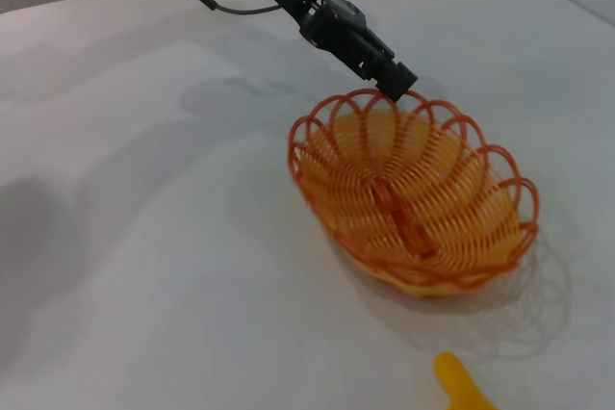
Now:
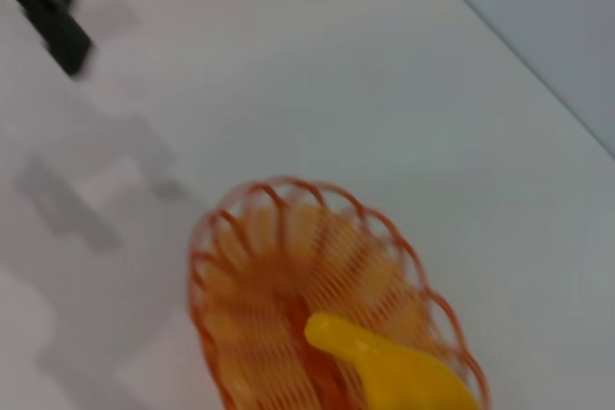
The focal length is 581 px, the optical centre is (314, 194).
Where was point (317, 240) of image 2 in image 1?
[393, 137]
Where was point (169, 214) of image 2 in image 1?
[275, 144]
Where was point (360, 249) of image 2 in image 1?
[431, 136]
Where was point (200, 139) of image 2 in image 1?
[295, 96]
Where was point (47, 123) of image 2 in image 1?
[180, 101]
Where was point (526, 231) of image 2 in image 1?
[590, 121]
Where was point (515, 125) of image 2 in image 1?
[574, 50]
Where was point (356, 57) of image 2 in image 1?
[422, 25]
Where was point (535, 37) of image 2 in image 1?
out of view
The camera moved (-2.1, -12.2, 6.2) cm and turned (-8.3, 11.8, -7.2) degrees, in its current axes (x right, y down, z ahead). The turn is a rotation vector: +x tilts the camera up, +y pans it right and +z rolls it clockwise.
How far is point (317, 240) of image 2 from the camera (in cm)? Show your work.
In image 1: (393, 137)
Lens distortion: small
With the camera's turn undone = (393, 137) rotated by (8.3, -11.8, 7.2) degrees = (285, 54)
Disparity in y = 54 - 240 = -186 px
Pixels from centre = 54 - 194 = -140 px
Depth = (focal length * move down - pixels from centre * move ahead) / disparity = (581 * (-12.2) - (-140) * 6.2) / (-186) = (-7088.2 - (-868)) / (-186) = -6220.2 / (-186) = 33.4 cm
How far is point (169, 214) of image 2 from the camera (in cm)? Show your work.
In image 1: (275, 144)
Lens distortion: small
With the camera's turn undone = (275, 144) rotated by (8.3, -11.8, 7.2) degrees = (162, 41)
Disparity in y = 41 - 214 = -173 px
Pixels from centre = 41 - 194 = -153 px
Depth = (focal length * move down - pixels from centre * move ahead) / disparity = (581 * (-12.2) - (-153) * 6.2) / (-173) = (-7088.2 - (-948.6)) / (-173) = -6139.6 / (-173) = 35.5 cm
